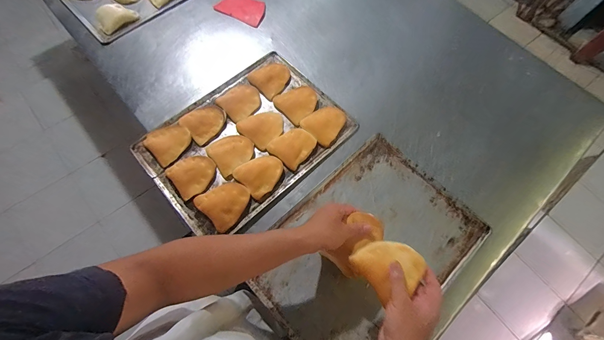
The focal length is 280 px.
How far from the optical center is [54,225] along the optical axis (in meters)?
1.468

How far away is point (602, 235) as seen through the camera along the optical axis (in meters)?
1.469

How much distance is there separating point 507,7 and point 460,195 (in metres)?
2.331

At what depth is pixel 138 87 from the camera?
28.88 inches

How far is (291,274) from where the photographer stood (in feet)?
1.860

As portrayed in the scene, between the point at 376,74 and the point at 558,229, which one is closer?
the point at 376,74

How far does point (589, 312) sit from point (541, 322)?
19.5cm

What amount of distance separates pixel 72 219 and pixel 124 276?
61.38 inches

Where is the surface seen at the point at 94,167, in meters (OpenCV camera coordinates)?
(-1.099, -0.015, 1.488)

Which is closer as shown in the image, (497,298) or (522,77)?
(522,77)

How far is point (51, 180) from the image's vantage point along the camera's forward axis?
1.434 meters

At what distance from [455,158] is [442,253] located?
0.238 metres

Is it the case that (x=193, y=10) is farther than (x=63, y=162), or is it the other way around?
(x=63, y=162)

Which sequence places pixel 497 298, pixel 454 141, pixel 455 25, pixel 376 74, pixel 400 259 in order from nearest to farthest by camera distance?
1. pixel 400 259
2. pixel 454 141
3. pixel 376 74
4. pixel 455 25
5. pixel 497 298

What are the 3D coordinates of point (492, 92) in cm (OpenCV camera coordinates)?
(51.8, -21.0, 76.5)

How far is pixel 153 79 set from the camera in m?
0.743

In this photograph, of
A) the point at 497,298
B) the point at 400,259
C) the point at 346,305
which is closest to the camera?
the point at 400,259

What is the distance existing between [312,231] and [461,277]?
36.5 cm

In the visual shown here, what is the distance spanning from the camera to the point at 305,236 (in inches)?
17.09

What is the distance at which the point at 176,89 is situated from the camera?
0.730 m

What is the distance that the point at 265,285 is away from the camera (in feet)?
1.834

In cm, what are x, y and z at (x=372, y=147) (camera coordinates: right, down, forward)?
(17.0, -5.4, 68.0)

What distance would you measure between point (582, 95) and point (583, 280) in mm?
1139
